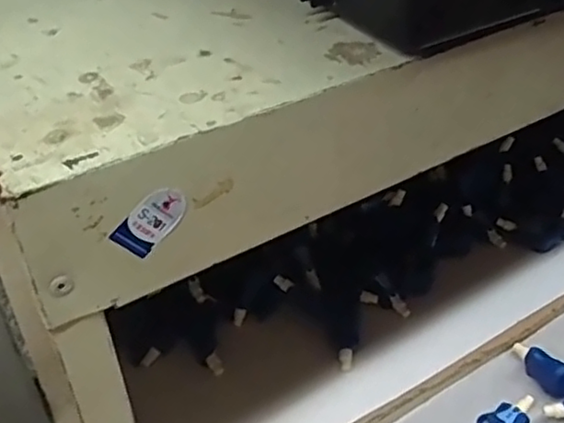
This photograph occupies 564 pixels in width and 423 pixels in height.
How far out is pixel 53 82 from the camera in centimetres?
28.5

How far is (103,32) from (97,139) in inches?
3.86

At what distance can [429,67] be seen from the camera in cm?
29.6

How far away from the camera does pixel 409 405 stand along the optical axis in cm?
46.5

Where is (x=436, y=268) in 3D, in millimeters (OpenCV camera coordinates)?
(129, 45, 547)

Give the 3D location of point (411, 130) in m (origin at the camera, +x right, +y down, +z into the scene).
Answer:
(0.063, -0.041, 0.315)

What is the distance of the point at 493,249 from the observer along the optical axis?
559 mm

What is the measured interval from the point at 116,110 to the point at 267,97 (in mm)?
61

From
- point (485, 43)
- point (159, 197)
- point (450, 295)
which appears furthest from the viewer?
point (450, 295)

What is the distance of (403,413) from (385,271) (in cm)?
11.1

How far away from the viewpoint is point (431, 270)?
536 millimetres

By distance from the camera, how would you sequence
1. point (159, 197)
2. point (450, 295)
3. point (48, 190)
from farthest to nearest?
point (450, 295), point (159, 197), point (48, 190)

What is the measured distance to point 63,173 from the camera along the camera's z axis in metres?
0.235

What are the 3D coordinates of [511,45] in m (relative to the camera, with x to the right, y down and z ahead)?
(0.116, -0.084, 0.318)

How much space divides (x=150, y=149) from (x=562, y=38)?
0.756 feet

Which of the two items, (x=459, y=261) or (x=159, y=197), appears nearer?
(x=159, y=197)

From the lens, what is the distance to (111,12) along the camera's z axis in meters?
0.346

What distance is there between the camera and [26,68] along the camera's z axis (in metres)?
0.295

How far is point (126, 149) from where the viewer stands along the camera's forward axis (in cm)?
24.5

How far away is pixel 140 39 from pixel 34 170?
4.17 inches

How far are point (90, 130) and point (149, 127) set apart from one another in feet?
0.073

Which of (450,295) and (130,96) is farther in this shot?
(450,295)
